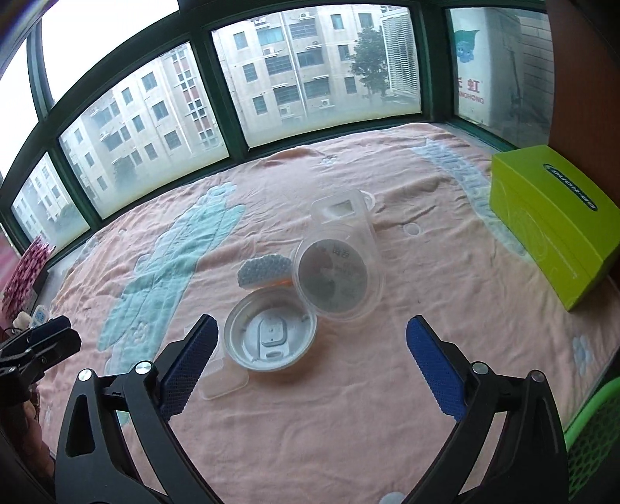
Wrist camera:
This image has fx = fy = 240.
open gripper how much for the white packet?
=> About 29 mm, judging by the image.
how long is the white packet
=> 54 mm or so.
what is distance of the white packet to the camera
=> It's 222 mm away.
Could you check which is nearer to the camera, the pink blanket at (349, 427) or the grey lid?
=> The pink blanket is in front.
